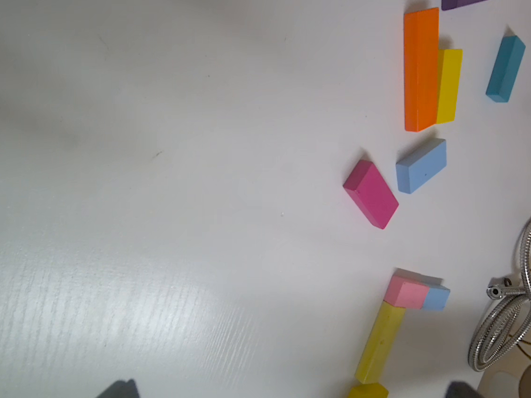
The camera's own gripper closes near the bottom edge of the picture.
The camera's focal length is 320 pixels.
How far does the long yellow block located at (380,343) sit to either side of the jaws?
right: 9.7cm

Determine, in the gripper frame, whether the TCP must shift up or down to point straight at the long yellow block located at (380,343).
down

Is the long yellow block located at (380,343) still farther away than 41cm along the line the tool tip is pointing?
no

